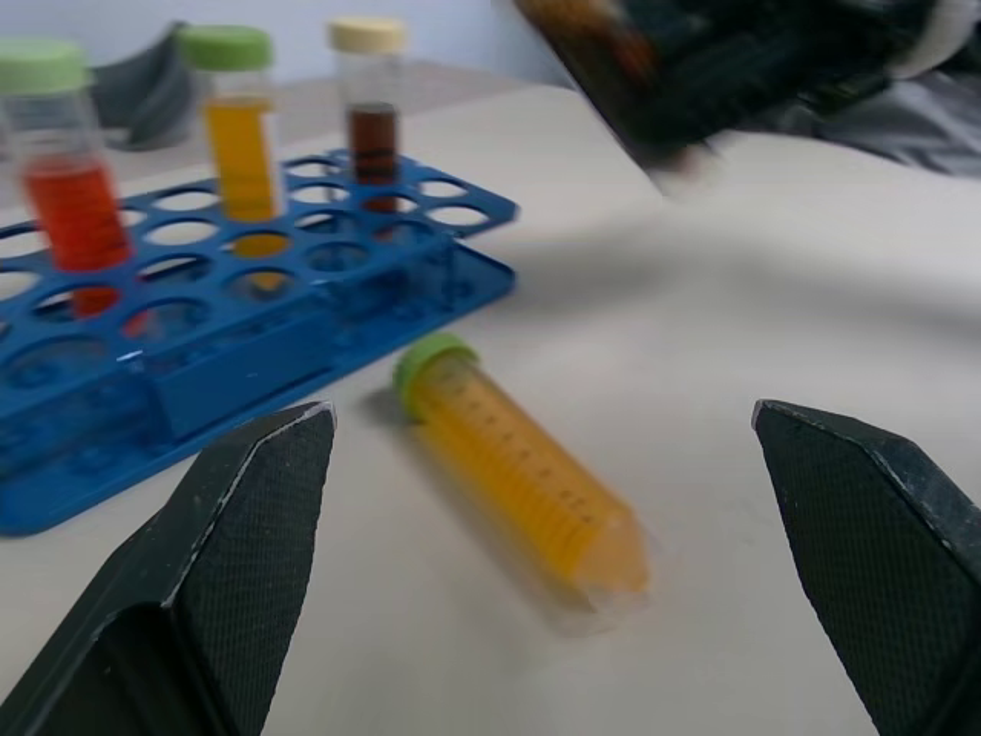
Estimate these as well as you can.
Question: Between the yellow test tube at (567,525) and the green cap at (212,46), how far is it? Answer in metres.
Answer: approx. 0.222 metres

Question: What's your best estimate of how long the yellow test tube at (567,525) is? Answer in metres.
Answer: approx. 0.115 metres

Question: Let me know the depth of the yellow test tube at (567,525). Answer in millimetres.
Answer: approx. 170 millimetres

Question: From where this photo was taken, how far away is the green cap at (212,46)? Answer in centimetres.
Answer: approx. 23.3 centimetres

